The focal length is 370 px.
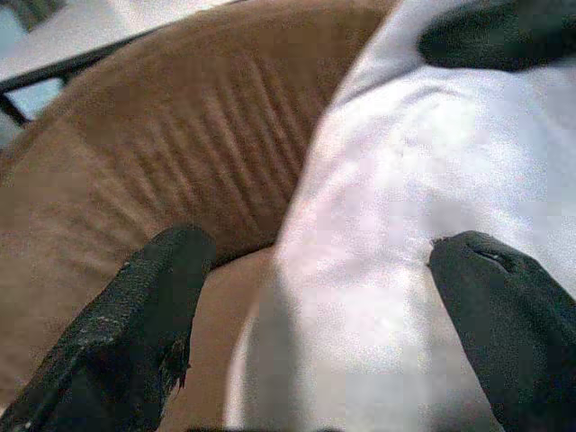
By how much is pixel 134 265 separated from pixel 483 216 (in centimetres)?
9.8

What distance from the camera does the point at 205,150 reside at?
582mm

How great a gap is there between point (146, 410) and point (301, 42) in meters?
0.55

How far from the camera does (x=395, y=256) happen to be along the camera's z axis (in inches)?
4.54

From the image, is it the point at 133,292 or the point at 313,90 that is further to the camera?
the point at 313,90

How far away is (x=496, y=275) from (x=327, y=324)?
5.4 centimetres

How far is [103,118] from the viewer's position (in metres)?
0.56

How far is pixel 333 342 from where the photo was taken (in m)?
0.11

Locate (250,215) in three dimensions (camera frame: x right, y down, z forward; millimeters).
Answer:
(-71, 0, 636)

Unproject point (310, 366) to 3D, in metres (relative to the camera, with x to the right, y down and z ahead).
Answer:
(0.006, 0.046, 0.112)

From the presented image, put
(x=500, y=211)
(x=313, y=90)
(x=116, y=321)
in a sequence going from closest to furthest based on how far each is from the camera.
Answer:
(x=116, y=321) → (x=500, y=211) → (x=313, y=90)

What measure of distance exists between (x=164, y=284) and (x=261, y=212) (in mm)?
566

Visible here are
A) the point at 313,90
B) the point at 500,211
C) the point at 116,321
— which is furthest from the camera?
the point at 313,90

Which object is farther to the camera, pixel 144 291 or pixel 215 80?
pixel 215 80

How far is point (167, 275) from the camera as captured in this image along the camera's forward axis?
0.244 feet

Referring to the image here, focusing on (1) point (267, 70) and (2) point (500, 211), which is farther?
(1) point (267, 70)

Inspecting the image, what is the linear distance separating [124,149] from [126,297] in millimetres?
558

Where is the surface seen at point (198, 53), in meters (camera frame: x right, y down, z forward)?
(-0.142, -0.247, 0.557)

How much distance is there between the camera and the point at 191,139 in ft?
1.89

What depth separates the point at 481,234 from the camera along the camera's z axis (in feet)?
0.32

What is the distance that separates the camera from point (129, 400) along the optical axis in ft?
0.20

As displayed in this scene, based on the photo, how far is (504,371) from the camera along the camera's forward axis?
0.236 ft

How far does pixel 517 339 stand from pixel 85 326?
7.8cm
